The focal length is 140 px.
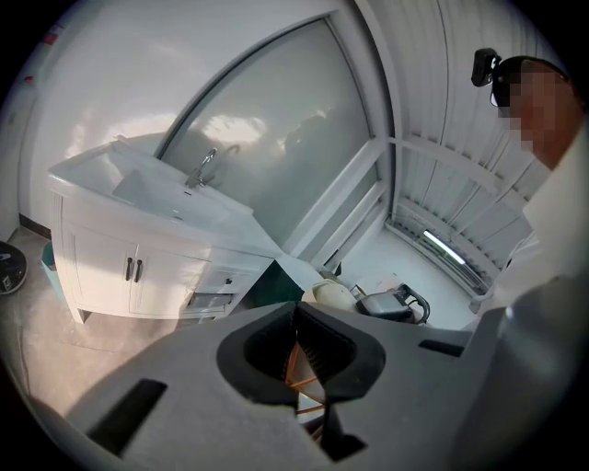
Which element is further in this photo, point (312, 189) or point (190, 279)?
point (312, 189)

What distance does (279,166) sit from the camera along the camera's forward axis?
114.6 centimetres

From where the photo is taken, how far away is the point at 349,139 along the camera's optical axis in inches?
56.05

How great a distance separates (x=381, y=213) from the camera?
122.98 inches

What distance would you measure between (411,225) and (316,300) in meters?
4.783

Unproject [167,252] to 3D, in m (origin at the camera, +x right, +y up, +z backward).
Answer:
(-0.459, -0.062, -0.393)

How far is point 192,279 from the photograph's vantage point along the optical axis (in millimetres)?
532

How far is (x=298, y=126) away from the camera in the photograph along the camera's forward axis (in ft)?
3.317

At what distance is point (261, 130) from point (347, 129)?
1.046m

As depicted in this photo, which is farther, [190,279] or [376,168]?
[376,168]

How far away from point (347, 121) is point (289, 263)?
1777mm

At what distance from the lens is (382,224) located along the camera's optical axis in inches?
150.17

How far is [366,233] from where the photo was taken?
320.6 centimetres

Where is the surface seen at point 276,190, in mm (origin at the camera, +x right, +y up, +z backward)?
(-177, 425, -1289)

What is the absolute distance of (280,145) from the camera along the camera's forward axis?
103.7 cm

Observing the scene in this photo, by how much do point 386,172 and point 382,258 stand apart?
2651 millimetres

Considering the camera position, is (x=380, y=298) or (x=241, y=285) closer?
(x=380, y=298)
